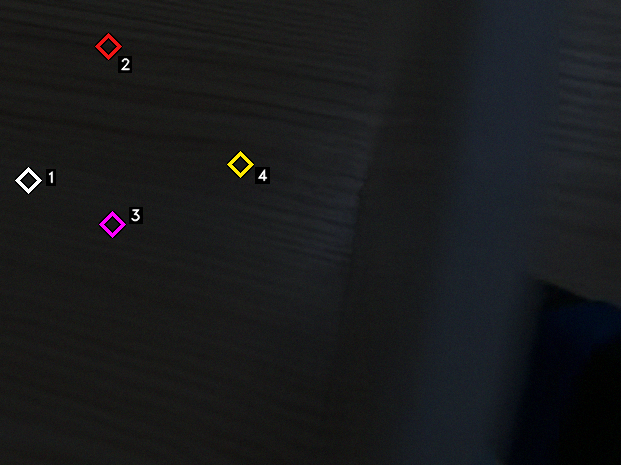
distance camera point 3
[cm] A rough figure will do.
21cm
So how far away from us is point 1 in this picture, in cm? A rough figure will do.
21cm
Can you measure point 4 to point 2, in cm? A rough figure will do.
5cm
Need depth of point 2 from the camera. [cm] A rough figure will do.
22cm
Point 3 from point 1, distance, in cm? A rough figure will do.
3cm
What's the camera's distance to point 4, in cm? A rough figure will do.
21cm
